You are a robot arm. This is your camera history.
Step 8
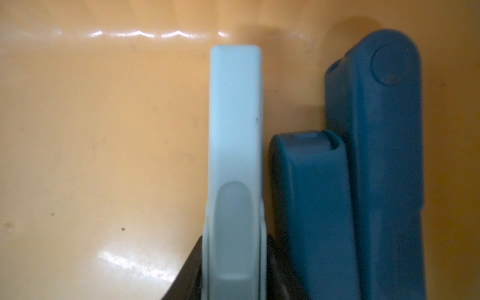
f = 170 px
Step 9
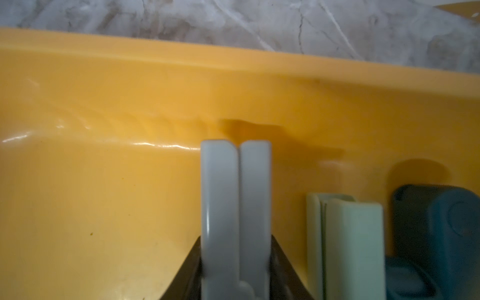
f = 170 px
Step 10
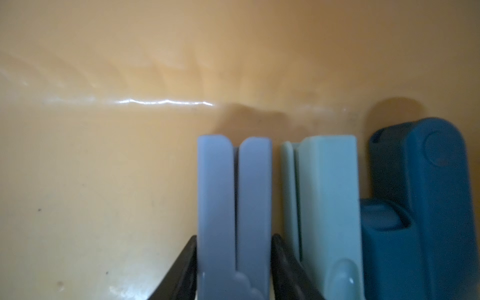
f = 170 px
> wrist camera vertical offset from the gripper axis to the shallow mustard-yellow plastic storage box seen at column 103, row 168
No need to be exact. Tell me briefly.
A correction of 4 cm up.
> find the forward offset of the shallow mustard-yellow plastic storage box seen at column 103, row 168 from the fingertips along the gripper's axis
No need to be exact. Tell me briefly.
Around 2 cm forward.
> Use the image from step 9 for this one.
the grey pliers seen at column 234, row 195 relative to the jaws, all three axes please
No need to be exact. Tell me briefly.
You'd move 0 cm left, 4 cm up and 1 cm back.
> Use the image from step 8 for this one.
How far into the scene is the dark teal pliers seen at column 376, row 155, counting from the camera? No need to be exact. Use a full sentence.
The camera is 7 cm from the dark teal pliers seen at column 376, row 155.
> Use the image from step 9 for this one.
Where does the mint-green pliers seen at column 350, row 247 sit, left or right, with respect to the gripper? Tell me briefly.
Right, as far as I can tell.
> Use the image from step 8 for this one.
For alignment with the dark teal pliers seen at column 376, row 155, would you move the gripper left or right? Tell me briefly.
I'm going with right.
